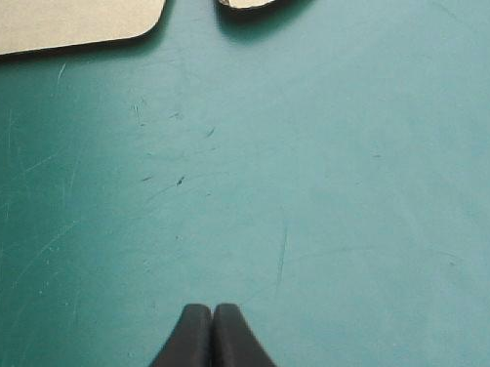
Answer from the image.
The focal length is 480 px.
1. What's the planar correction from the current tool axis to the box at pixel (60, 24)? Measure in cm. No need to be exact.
Left: 9cm and up: 8cm
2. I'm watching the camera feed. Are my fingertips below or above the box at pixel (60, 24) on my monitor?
Below
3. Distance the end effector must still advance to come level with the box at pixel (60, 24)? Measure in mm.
213mm
